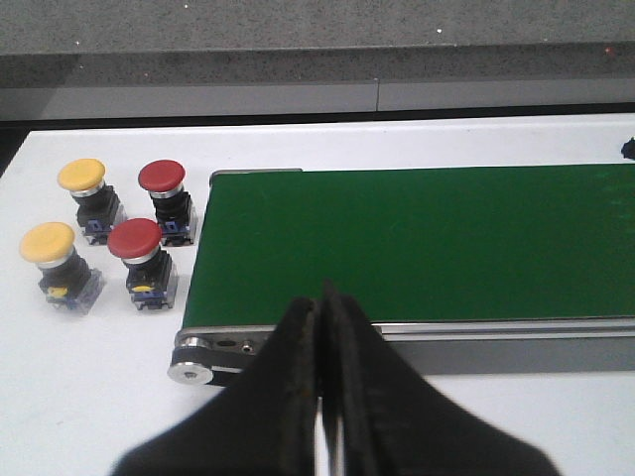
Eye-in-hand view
Q: Is it the case that the spot at [464, 108] is closer to the camera than the spot at [226, 276]? Write 1 for yes and 0 for no.
A: 0
Q: What depth would a depth sensor at the camera report for the spot at [539, 300]?
A: About 32.1 centimetres
Q: If you measured from the camera, would the spot at [463, 65] or the spot at [190, 297] be closer?
A: The spot at [190, 297]
Q: Could you estimate how far the spot at [404, 335] is from the camera?
A: About 31.9 centimetres
